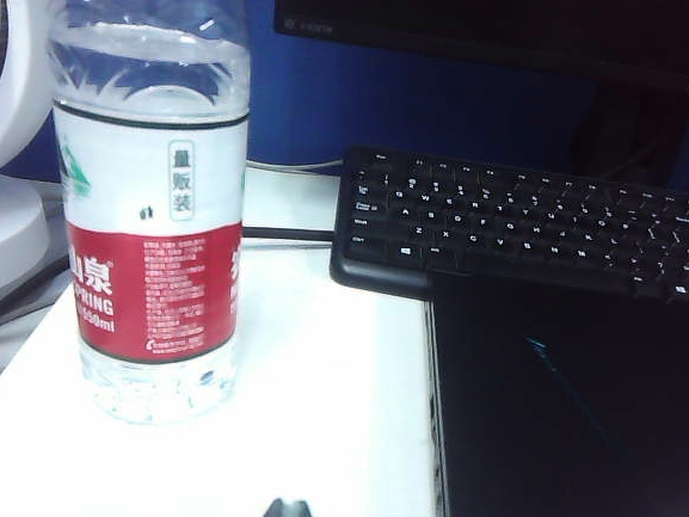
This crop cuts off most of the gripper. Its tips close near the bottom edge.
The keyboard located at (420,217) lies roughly 31 cm from the fingertips.
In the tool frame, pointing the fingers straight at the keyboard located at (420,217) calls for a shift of 6 cm to the right and 6 cm down.
